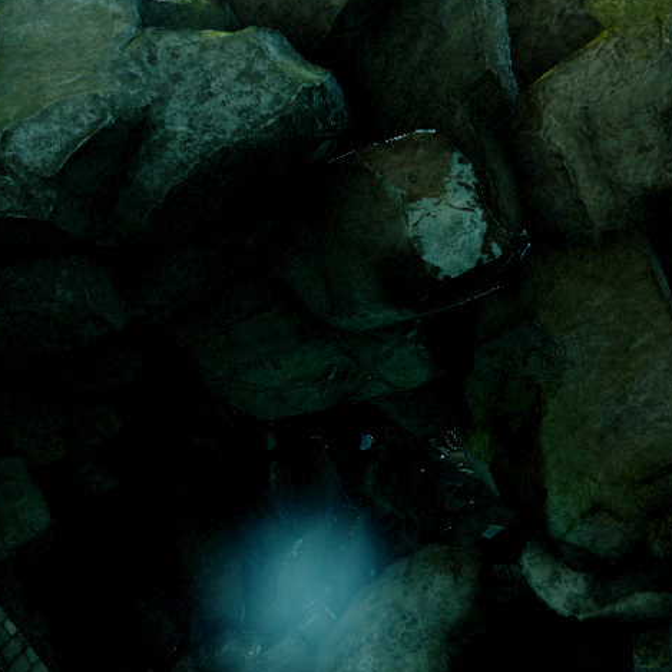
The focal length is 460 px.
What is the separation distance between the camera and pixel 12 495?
895 cm

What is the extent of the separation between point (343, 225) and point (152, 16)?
14.7 feet

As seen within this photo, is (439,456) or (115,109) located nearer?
(115,109)

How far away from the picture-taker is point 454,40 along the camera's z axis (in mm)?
7717

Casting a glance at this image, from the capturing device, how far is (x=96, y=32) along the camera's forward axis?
7151mm

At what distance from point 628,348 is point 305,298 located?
6540mm

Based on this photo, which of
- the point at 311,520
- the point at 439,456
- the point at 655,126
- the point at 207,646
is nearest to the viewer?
the point at 655,126

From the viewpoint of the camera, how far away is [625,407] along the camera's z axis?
7720 millimetres

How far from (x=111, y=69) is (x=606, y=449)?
32.2ft

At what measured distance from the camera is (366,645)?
11.3 meters

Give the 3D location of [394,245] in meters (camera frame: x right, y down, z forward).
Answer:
(1.04, -1.52, 8.13)

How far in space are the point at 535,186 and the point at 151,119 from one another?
651cm

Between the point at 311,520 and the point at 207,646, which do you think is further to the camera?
the point at 311,520

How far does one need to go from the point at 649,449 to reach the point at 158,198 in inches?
359

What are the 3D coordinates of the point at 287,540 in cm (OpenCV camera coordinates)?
(-220, 940, 2010)

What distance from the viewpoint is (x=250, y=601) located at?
19830 millimetres

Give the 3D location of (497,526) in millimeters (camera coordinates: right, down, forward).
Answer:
(8035, 9493, 21604)

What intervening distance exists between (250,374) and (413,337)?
14.9 ft

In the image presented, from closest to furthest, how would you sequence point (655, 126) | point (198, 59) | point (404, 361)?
point (198, 59) → point (655, 126) → point (404, 361)

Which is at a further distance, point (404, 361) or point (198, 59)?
point (404, 361)

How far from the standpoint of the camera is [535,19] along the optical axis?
8.85m

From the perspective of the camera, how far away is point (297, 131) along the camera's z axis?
757 cm

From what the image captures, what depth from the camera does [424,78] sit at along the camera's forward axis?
805 centimetres
